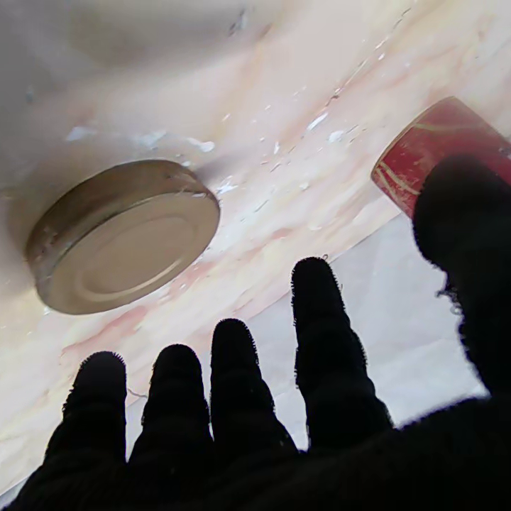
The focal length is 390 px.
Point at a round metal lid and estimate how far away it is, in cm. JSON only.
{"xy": [126, 229], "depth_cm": 15.7}
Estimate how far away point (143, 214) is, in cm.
15.6
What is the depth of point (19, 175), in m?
0.131
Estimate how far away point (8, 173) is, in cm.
12.8
